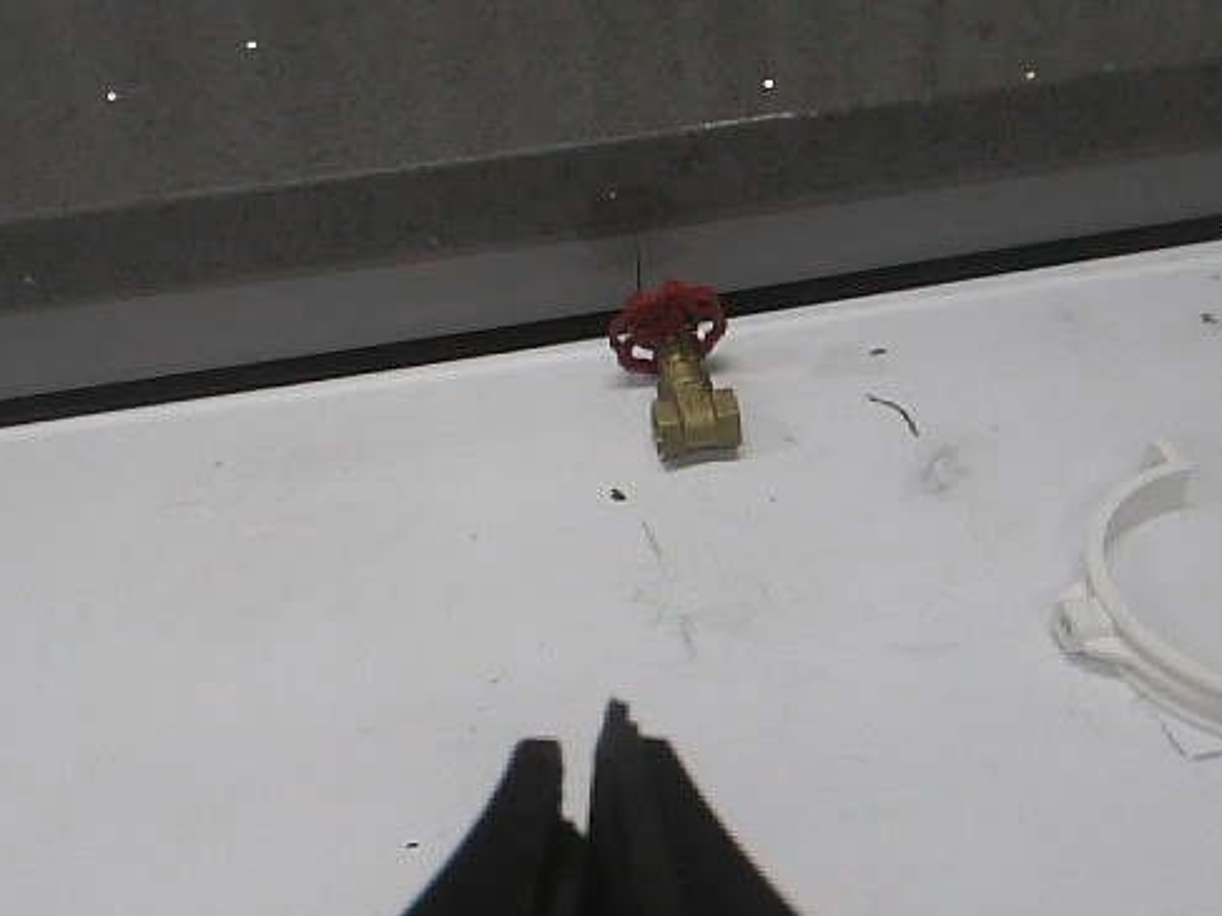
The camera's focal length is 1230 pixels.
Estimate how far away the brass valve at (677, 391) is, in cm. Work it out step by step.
Real span ~ 7.1 cm
Endpoints: (660, 288), (687, 452)
Span in the image = sqrt((687 - 660)**2 + (452 - 288)**2) = 166 px
Depth = focal length * real span / span in the image = 1230 * 7.1 / 166 = 52.6 cm
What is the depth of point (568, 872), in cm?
10.8
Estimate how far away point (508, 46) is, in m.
0.587
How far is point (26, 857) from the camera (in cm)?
38.4
